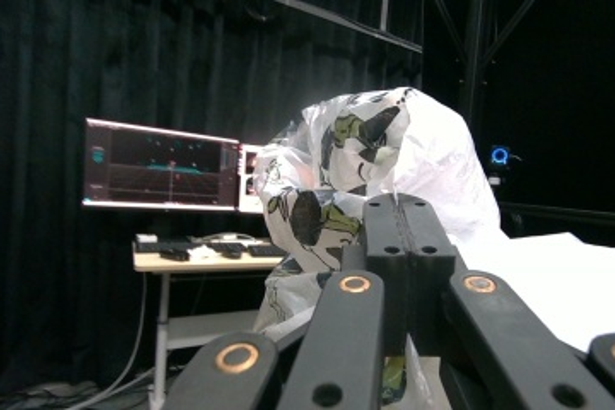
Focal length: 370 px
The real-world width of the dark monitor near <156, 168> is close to 0.33 m.
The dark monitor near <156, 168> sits 1.56 m from the camera.
